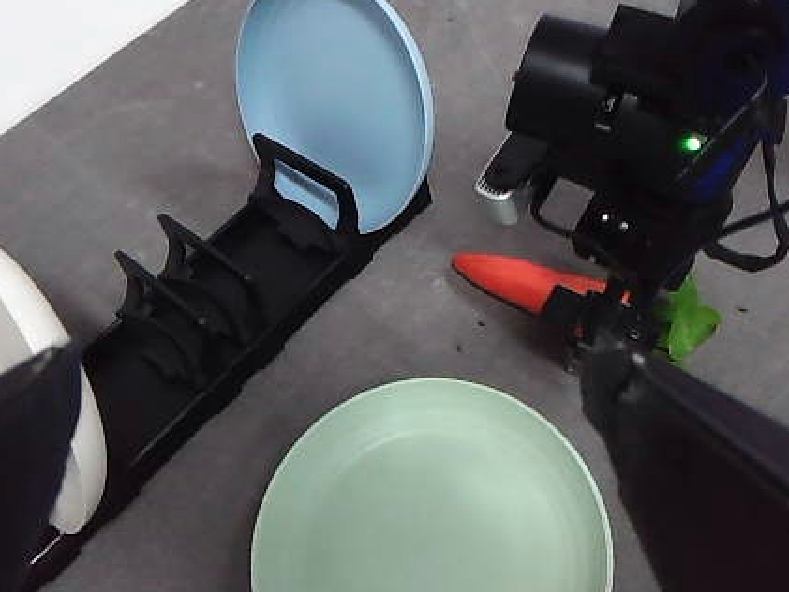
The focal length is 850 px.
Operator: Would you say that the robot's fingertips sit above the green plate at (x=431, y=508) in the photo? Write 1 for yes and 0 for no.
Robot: 1
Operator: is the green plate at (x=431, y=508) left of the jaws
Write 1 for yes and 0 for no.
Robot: 0
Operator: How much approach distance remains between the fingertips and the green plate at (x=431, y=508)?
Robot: About 29.0 centimeters
